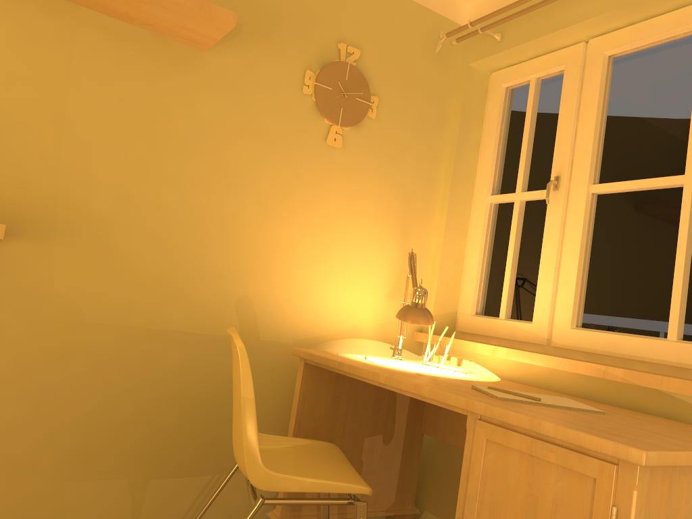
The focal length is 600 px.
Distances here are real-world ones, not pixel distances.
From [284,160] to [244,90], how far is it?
0.99ft

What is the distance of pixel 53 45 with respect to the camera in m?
1.91

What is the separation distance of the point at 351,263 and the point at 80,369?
111 centimetres

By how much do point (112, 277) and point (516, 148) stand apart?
1.76 m

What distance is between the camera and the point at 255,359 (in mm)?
2298

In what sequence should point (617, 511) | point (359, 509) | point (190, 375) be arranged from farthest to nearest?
point (190, 375) → point (359, 509) → point (617, 511)

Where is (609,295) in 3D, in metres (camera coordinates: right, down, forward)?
(0.94, 0.13, 2.15)

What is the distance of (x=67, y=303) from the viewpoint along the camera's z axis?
6.38ft

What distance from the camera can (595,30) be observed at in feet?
7.60

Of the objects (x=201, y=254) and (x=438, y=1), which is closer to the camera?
(x=201, y=254)

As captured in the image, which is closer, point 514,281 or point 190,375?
point 190,375

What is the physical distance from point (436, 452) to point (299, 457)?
2.89 feet

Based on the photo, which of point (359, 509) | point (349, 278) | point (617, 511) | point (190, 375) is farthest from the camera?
point (349, 278)

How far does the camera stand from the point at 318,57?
2.43 metres

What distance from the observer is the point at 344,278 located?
251 cm

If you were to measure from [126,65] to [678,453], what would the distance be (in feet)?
6.36

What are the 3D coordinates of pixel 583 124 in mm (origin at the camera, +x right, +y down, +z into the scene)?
(927, -526, 2339)

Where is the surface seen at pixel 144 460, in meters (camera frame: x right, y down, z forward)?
(-0.70, 0.70, 2.08)

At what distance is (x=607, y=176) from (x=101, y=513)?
2.15m

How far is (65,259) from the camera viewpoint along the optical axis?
1939 millimetres

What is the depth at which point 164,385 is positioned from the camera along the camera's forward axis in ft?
6.93

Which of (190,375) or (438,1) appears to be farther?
(438,1)

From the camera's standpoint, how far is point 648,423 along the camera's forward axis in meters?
1.54
